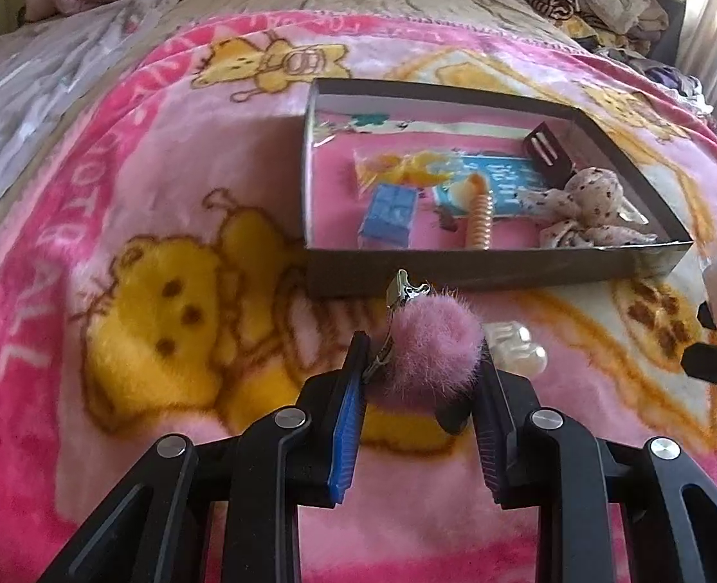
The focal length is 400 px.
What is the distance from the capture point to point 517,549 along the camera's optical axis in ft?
0.503

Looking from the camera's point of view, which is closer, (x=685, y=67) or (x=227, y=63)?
(x=227, y=63)

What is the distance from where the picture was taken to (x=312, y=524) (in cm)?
15.1

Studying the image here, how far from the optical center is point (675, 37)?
3.645 ft

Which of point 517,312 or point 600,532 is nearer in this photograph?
point 600,532

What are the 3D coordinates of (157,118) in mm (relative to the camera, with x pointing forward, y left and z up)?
(340, 212, 167)

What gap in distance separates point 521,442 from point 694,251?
14.17 inches

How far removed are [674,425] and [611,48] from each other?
1745 mm

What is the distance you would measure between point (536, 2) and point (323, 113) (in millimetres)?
1479

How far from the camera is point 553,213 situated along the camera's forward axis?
0.265 m

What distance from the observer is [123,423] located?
16.2cm

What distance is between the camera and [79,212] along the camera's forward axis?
0.259 metres

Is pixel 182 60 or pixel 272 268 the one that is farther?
pixel 182 60

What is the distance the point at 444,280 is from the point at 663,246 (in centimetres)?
17.5

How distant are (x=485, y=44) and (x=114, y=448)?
30.07 inches

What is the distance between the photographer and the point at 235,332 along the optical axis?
0.204 m

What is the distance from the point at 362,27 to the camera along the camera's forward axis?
22.36 inches

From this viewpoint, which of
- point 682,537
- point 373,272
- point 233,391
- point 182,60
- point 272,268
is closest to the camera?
point 682,537

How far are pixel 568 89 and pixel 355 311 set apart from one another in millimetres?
537

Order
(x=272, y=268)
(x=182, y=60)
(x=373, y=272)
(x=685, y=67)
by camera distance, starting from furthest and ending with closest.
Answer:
(x=685, y=67), (x=182, y=60), (x=272, y=268), (x=373, y=272)

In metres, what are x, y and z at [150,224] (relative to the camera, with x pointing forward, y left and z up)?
(0.257, 0.153, 0.044)

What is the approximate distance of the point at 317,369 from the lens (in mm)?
200

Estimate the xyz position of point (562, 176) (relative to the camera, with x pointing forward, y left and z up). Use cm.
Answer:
(29.9, -17.5, 9.8)
